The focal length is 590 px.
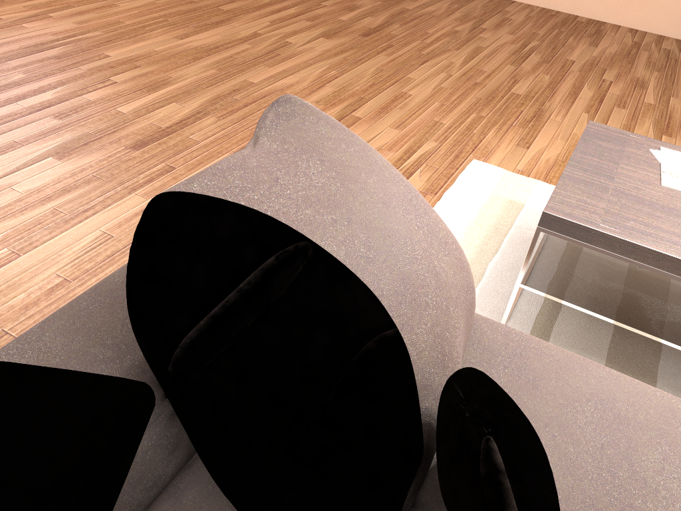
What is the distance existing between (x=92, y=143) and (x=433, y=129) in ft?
6.22

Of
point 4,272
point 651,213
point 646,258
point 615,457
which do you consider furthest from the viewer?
point 4,272

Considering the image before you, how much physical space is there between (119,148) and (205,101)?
2.41ft

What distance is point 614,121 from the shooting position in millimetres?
3944

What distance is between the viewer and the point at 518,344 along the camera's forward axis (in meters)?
1.31

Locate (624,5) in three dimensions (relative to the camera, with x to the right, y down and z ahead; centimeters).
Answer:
(288, -253, 598)

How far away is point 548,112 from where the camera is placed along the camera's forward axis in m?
3.95

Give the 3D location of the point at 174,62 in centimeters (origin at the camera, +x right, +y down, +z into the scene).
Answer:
(-110, -127, 390)

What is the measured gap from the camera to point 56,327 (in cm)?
93

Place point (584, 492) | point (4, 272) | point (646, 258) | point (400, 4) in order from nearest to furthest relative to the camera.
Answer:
1. point (584, 492)
2. point (646, 258)
3. point (4, 272)
4. point (400, 4)

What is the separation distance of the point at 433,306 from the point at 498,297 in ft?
4.67

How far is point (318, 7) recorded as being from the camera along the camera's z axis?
5.35m

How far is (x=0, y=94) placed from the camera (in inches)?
128

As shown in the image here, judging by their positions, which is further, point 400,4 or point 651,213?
point 400,4

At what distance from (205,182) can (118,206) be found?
70.7 inches

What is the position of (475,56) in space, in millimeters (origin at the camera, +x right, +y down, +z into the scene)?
(1080, -1598, 4731)

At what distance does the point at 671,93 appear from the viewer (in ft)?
14.9

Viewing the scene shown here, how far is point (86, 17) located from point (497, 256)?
12.0 feet

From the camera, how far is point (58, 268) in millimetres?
2171

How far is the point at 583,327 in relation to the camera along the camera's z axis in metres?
2.23

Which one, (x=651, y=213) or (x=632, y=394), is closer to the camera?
(x=632, y=394)

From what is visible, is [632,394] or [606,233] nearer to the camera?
[632,394]

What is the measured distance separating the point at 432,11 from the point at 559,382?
5.19m
